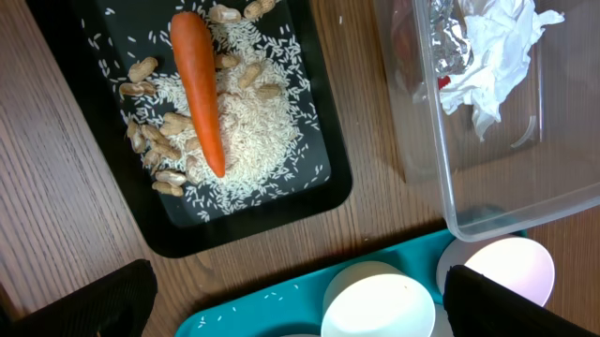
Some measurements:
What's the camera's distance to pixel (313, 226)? 32.1 cm
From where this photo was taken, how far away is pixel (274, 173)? 29.5 cm
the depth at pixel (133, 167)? 26.5 cm
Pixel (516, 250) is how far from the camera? 30.6 cm
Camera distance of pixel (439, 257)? 34.8 cm
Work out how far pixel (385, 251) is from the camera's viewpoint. 33.1 cm
